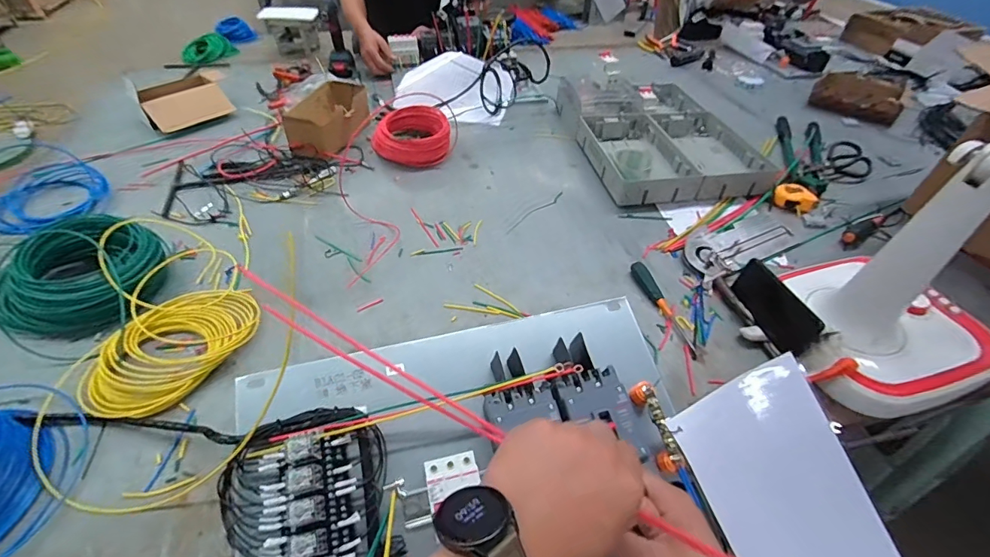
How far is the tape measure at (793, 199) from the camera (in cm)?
93.7
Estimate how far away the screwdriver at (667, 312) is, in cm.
71.9
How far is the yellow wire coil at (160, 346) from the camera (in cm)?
62.8
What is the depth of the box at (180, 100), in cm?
114.9
